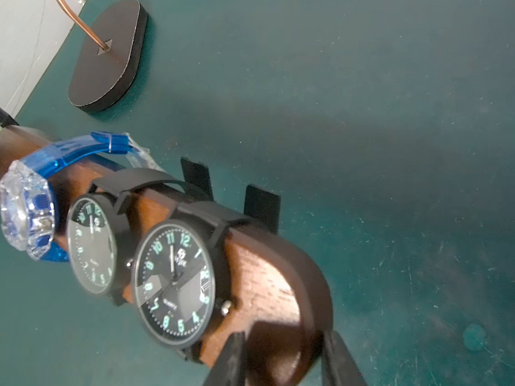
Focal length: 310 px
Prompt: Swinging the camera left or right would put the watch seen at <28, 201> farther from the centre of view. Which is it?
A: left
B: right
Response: B

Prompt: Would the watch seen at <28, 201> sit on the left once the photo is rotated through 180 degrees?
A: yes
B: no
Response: B

